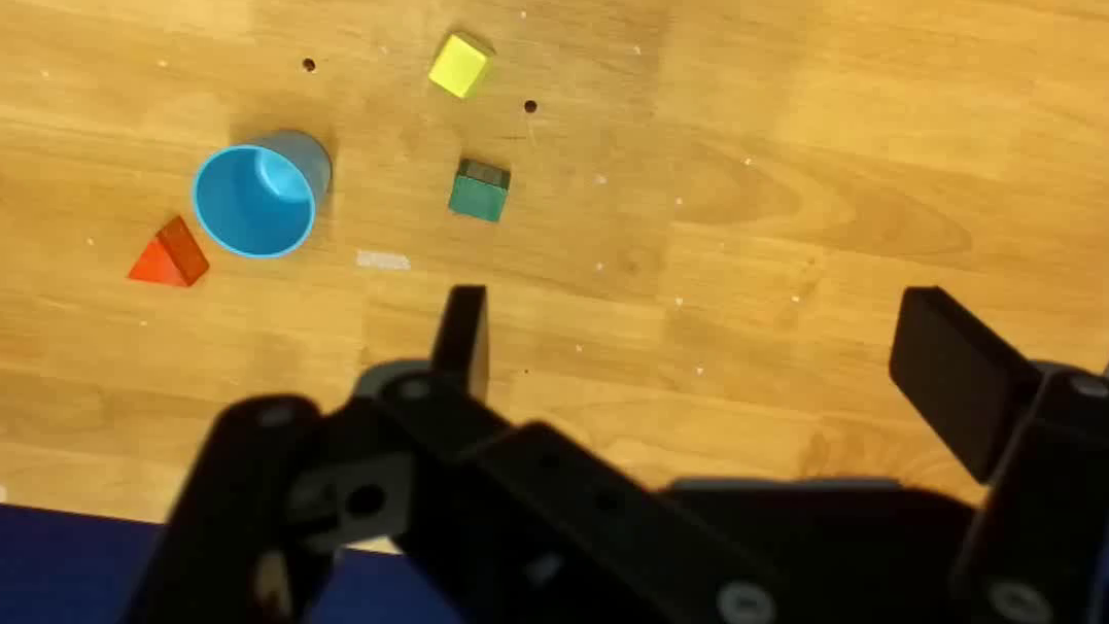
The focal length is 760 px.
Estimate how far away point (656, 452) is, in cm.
65.8
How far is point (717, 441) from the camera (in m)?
0.653
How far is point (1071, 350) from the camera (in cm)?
61.6
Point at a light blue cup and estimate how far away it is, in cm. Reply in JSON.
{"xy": [256, 197], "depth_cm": 53.2}
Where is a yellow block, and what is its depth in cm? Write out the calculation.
Location: (460, 67)
Edge pixels: (446, 90), (472, 40)
Apparent span = √((472 − 446)² + (90 − 40)²) = 56 px
Actual span ≈ 3.8 cm
Depth = focal length × actual span ÷ apparent span = 760 × 3.8 ÷ 56 = 51.6 cm
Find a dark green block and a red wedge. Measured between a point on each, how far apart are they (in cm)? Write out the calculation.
Dark green block: at (479, 191), depth ≈ 52.2 cm
Red wedge: at (169, 255), depth ≈ 55.5 cm
Offset across the image ≈ 23.5 cm
Depth offset = 55.5 − 52.2 = 3.3 cm
Straight-line distance = √(offset across the image² + depth offset²) = √(23.5² + 3.3²) = 23.7 cm
